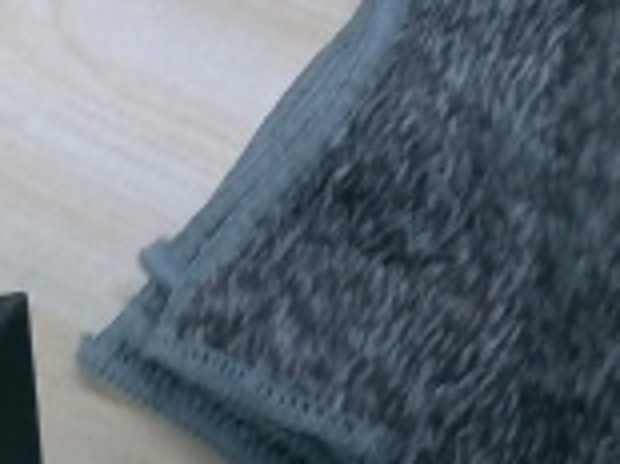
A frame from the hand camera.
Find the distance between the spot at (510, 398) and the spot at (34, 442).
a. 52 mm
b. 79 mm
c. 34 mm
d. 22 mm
b
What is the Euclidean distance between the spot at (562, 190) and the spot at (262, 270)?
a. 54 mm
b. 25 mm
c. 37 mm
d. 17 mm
a
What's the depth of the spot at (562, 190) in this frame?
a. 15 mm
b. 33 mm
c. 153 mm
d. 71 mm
c
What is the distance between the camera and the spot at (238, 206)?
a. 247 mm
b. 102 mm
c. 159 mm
c
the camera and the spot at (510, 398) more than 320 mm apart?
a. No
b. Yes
a
